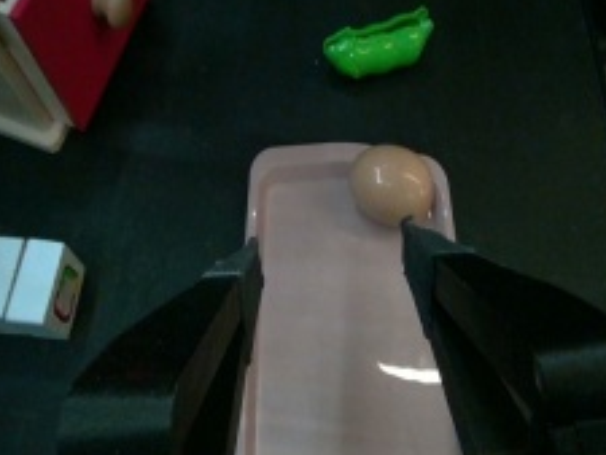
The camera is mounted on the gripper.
If the robot collected items in top-down order as shown in the photo, which of the green pea pod or the egg located at x=389, y=184 would be collected later?

the egg

Picture a shutter sliding up over the image from the bottom. Which gets covered first: the egg located at x=389, y=184 or the green pea pod?

the egg

